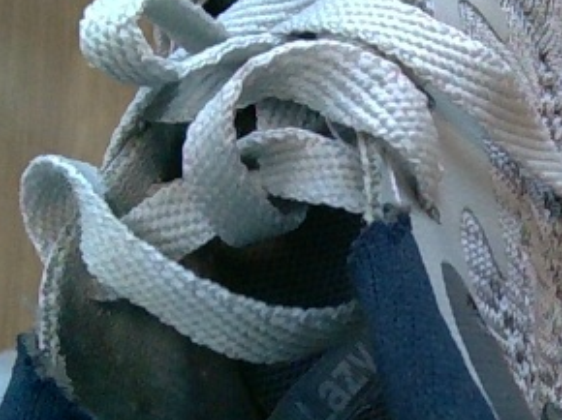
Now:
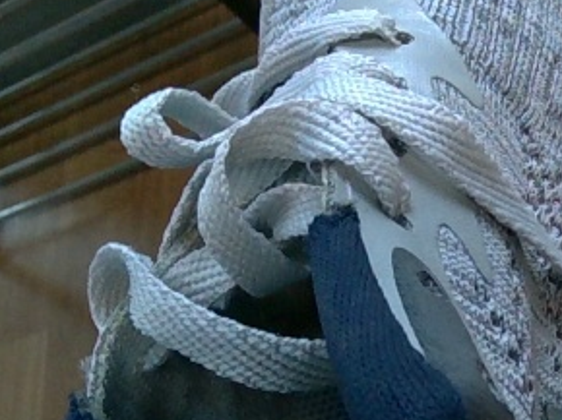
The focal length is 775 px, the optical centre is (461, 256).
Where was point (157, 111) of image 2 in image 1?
moved
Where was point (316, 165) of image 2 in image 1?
moved
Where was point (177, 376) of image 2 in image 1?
on the gripper
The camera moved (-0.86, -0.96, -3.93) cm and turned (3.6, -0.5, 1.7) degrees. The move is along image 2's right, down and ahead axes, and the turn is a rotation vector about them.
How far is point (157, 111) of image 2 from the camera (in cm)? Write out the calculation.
In image 1: it moved, so can't triangulate
Depth ≈ 11.4 cm
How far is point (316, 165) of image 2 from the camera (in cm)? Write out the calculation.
In image 1: it moved, so can't triangulate
Depth ≈ 8.6 cm
